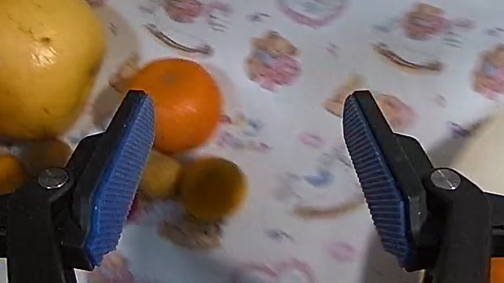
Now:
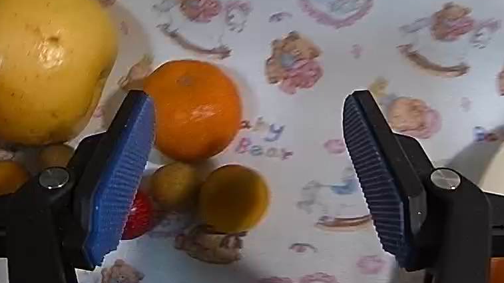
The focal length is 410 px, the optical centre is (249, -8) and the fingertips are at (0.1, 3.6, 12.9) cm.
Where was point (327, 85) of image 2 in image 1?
[304, 82]
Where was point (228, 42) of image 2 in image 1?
[210, 41]
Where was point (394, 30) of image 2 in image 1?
[368, 29]
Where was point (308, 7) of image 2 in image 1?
[285, 8]
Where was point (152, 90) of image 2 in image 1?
[148, 90]
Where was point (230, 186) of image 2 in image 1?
[211, 177]
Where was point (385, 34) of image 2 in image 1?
[359, 33]
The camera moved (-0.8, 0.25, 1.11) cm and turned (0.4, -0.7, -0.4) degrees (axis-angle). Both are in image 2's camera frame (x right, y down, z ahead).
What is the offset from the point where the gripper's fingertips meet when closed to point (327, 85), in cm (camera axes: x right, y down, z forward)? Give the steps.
In image 1: (304, 82)
Lens distortion: too large to triangulate
Estimated depth ≈ 21.3 cm
Right of the camera ≈ 4.1 cm
Down from the camera ≈ 5.0 cm
Offset = (right, down, depth) − fingertips = (4.1, 5.0, 21.3) − (0.1, 3.6, 12.9) = (4.0, 1.4, 8.4) cm
Between the fingers? no
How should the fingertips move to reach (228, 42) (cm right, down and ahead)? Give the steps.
In image 1: (210, 41)
Lens distortion: too large to triangulate
Estimated depth ≈ 22.3 cm
Right of the camera = (x − centre x) × depth ÷ focal length = (228 − 249) × 22.3 ÷ 410 = -1.1 cm
Down from the camera = (y − centre y) × depth ÷ focal length = (42 − (-8)) × 22.3 ÷ 410 = 2.7 cm
Offset = (right, down, depth) − fingertips = (-1.1, 2.7, 22.3) − (0.1, 3.6, 12.9) = (-1.2, -0.9, 9.4) cm
Between the fingers? no
